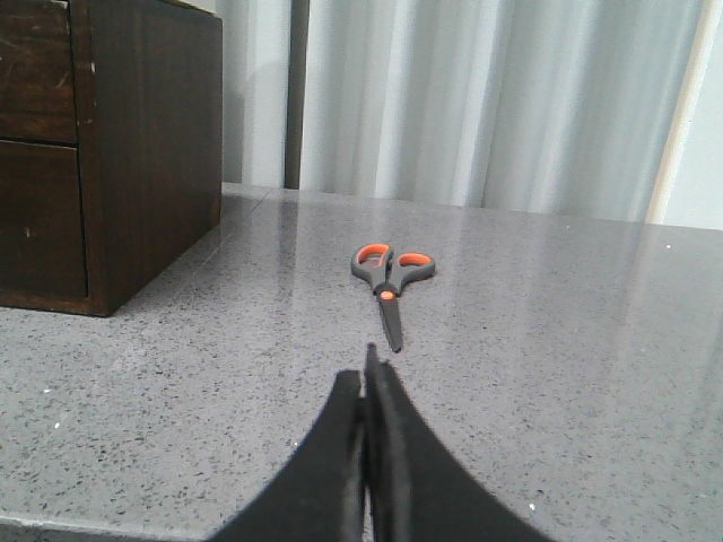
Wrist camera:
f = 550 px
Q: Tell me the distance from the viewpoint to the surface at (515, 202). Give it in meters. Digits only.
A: 0.813
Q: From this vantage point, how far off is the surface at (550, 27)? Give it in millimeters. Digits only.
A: 727
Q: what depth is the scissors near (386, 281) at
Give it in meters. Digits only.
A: 0.477
